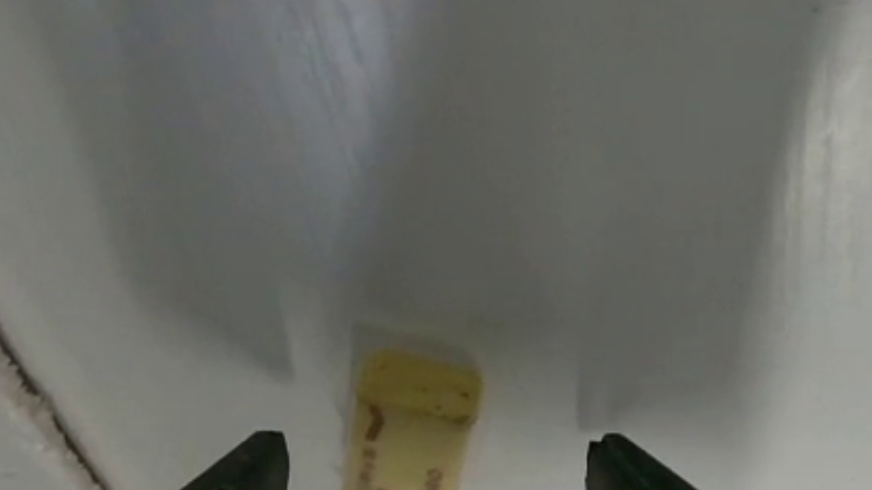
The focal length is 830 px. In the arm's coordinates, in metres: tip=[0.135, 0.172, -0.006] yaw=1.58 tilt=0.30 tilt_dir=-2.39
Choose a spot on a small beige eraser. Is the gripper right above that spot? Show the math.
Small beige eraser: at (412, 438)
Where the gripper would land: (435, 442)
Offset right in the image ≈ -0.005 m
Offset up in the image ≈ 0.000 m
Image right, in the arm's axes = (cos(yaw), sin(yaw)) = (cos(1.58), sin(1.58)) = (-0.009, 1.000)
Image up, in the arm's axes = (-sin(yaw), cos(yaw)) = (-1.000, -0.009)
Move = offset right × image right + offset up × image up = -0.005 × (-0.009, 1.000) + 0.000 × (-1.000, -0.009) = (0.000, -0.005) m
New position = tip + move = (0.135, 0.172) + (0.000, -0.005) = (0.135, 0.167) m
Length of the move = √(0.000² + (-0.005)²) = 0.005 m
Lined up (within 0.02 m)? 0.005 < 0.02, so yes
